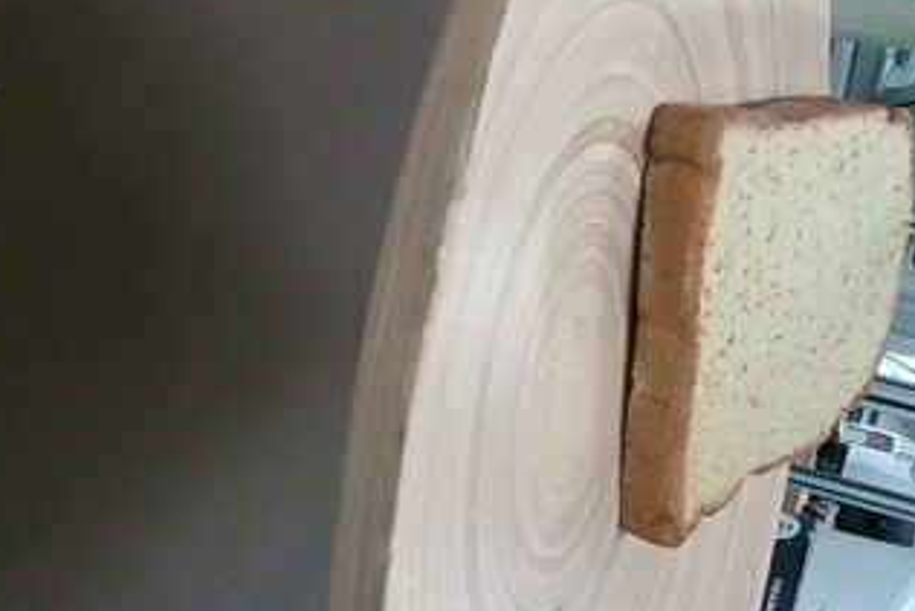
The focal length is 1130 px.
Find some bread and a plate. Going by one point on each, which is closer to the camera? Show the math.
Bread: pixel (771, 308), depth ≈ 29.3 cm
Plate: pixel (540, 351), depth ≈ 22.7 cm
Comparison: 22.7 < 29.3
Closer: plate
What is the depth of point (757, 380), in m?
0.296
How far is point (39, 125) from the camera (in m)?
0.229
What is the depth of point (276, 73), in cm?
30.4
